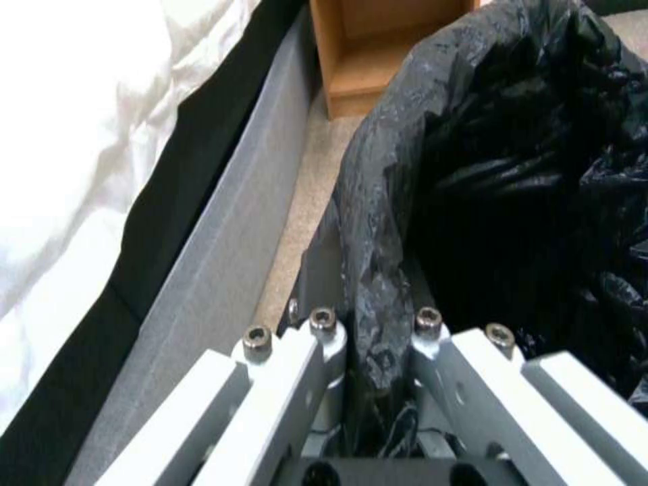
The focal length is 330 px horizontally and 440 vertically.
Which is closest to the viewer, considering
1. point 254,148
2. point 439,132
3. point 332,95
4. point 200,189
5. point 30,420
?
point 439,132

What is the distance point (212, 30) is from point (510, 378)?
19.84 inches

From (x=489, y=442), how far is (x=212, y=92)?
0.595 m

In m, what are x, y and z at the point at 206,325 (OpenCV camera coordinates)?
(-0.178, 0.096, 0.500)

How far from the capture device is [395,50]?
1007 millimetres

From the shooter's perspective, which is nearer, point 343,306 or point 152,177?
point 343,306

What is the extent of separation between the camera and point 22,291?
0.231 meters

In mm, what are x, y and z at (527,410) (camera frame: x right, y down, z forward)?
(40, 25, 64)

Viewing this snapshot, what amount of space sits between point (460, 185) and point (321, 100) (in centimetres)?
95.3

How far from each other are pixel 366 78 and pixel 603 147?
857mm

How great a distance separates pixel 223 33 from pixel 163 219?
227 millimetres

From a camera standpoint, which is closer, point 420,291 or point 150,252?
point 420,291

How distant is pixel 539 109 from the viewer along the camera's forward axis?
5.70 inches

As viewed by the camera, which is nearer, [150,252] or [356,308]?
[356,308]

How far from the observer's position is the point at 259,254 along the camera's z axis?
25.64 inches

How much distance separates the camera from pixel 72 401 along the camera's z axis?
0.339 m

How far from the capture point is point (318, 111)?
3.357 ft

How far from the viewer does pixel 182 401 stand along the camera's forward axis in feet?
0.235

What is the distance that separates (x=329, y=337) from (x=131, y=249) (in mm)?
401

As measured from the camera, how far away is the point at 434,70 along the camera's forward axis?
0.117 metres

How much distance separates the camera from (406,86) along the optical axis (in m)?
0.117

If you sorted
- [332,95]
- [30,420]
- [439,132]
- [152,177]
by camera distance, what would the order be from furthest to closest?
[332,95], [152,177], [30,420], [439,132]

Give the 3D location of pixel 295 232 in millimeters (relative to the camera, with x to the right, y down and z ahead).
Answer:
(-64, -16, 752)
